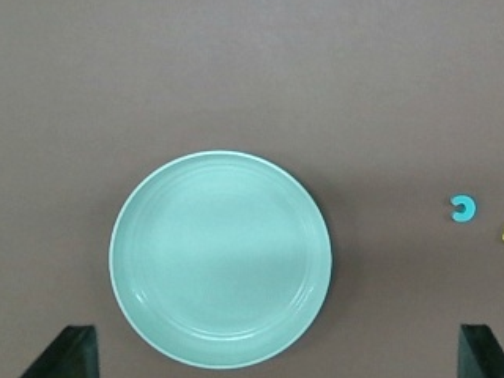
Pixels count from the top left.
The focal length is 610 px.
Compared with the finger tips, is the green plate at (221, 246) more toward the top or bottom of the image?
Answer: The green plate at (221, 246) is nearer the top of the image than the finger tips.
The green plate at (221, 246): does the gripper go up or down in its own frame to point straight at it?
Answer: Shift down.
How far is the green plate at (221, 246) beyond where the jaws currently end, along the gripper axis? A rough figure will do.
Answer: It's 39 cm.
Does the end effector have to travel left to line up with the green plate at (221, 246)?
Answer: yes
